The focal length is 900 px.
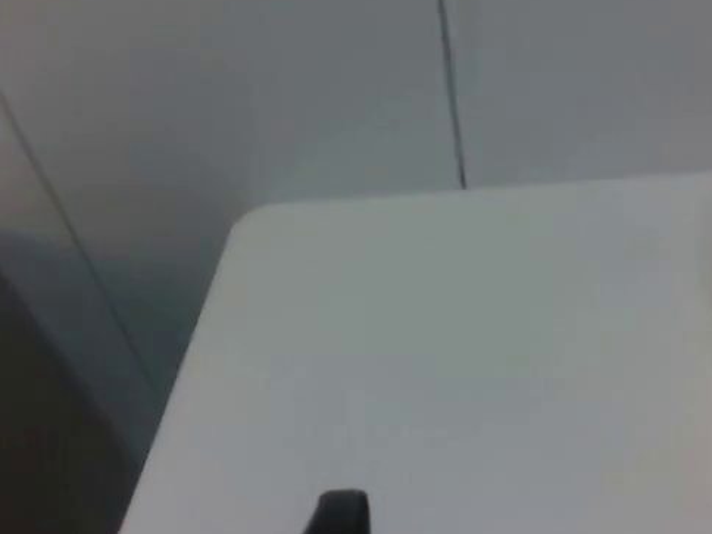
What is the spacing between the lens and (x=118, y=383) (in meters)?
1.077

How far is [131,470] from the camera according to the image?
1.195m

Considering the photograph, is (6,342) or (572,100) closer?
(572,100)

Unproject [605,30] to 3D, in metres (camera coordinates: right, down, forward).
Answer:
(0.190, -0.180, 0.696)

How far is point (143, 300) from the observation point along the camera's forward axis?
38.63 inches

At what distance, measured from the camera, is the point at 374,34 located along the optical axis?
0.722 m

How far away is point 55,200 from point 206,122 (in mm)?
196

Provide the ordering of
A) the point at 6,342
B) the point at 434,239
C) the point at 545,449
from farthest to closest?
1. the point at 6,342
2. the point at 434,239
3. the point at 545,449

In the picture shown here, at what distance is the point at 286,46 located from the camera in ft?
2.422

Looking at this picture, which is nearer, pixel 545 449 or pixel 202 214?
pixel 545 449

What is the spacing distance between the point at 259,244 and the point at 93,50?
21.1 centimetres

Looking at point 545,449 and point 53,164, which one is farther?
point 53,164

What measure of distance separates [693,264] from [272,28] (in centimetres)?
37.6

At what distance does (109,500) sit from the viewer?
3.985 ft

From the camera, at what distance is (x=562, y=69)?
72.4cm

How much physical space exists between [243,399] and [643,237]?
34.1 centimetres

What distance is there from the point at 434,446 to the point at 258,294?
227 millimetres

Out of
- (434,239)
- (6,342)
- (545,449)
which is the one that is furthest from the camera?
(6,342)

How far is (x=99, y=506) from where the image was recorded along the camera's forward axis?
3.981ft

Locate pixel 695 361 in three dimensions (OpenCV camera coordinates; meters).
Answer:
(0.233, 0.065, 0.619)

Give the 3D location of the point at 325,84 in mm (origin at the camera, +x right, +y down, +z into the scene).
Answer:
(-25, -152, 758)

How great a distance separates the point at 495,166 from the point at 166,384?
0.506 metres

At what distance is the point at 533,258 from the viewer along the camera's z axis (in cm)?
72.8
